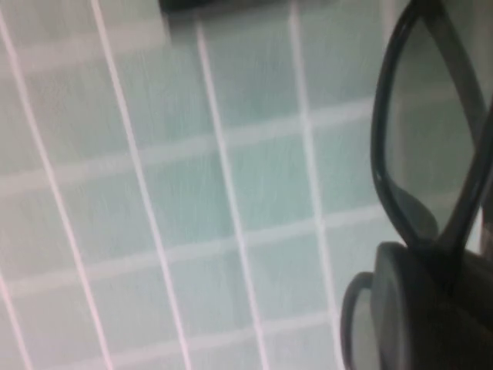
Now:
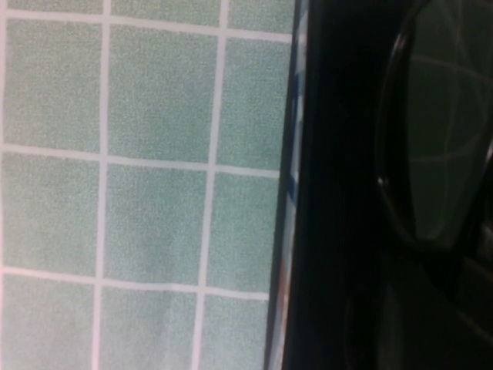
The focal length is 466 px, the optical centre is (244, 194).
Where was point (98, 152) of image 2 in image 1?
out of view
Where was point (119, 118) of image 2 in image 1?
out of view
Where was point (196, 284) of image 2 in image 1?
[88, 0]
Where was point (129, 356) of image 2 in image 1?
[57, 87]
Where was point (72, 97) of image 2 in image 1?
out of view
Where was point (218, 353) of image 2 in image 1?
[128, 58]
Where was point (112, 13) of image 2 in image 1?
out of view
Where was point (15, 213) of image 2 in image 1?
out of view
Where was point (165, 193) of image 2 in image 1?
out of view
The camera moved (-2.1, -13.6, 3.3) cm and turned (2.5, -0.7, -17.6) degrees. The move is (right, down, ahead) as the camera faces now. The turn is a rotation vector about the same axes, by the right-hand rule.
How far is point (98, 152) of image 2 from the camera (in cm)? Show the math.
In image 1: out of view, so can't triangulate
Depth ≈ 18.6 cm
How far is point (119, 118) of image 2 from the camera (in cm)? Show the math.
In image 1: out of view, so can't triangulate
Depth ≈ 18.3 cm
